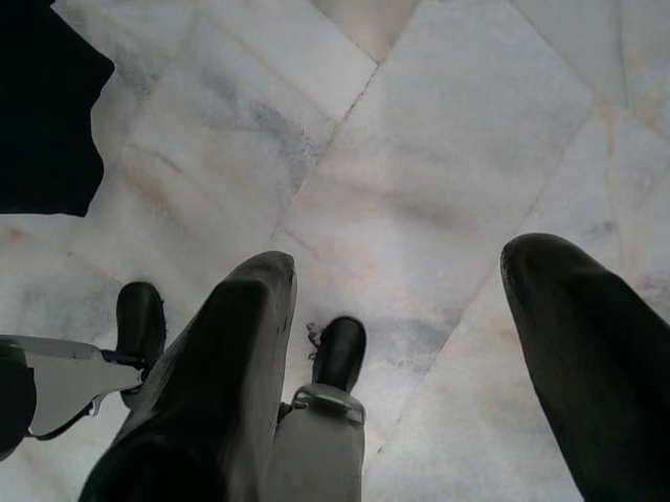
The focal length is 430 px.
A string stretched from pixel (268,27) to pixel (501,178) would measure 429 mm.
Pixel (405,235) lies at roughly 654 mm from the camera.
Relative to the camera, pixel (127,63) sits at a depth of 650 mm.
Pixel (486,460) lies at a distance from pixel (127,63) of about 833 mm.
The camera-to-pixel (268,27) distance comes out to 648 mm.
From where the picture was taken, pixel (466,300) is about 655 mm away.
